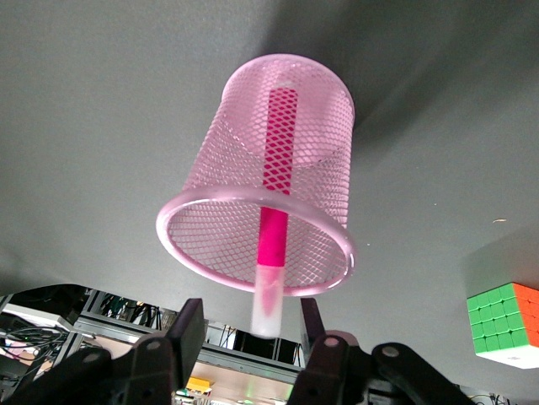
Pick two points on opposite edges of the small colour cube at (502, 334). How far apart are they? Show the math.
Physical span ≈ 7.7 cm
Edges: (502, 286), (502, 362)
Apparent span = 362 - 286 = 76 px
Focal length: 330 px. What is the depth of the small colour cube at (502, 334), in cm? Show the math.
Distance = focal length * physical span / apparent span = 330 * 7.7 / 76 = 33.4 cm
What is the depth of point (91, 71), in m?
0.201
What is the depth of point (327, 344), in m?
0.114
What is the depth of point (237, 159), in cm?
13.4
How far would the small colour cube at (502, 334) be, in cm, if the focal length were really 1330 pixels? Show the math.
Distance = focal length * physical span / apparent span = 1330 * 7.7 / 76 = 134.8 cm
